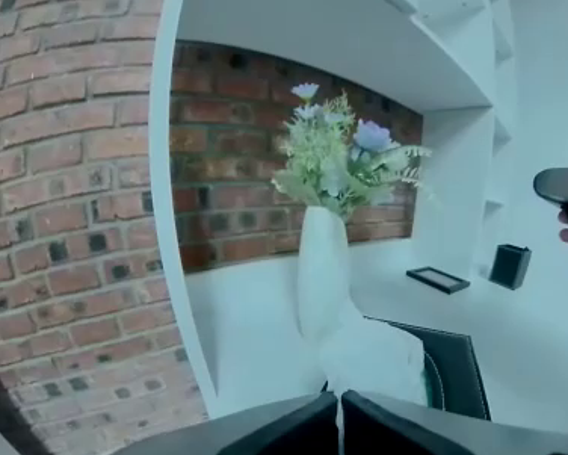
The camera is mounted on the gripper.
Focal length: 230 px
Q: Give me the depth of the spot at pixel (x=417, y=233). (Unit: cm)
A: 67.4
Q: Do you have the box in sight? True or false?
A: true
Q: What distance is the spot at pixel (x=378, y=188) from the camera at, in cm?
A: 24.4
